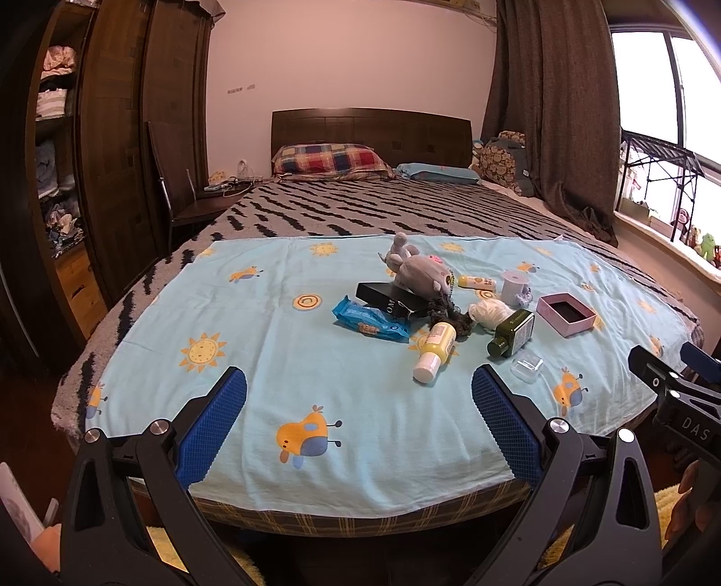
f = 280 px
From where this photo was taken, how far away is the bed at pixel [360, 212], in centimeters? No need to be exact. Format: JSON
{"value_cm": 90}
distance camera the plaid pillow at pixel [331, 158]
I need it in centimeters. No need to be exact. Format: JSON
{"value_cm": 145}
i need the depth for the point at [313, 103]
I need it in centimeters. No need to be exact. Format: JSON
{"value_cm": 163}
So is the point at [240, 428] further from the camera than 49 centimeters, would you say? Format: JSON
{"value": false}
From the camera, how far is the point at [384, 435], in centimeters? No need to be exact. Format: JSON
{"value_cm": 22}
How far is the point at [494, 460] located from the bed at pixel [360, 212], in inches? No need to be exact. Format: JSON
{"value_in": 32}
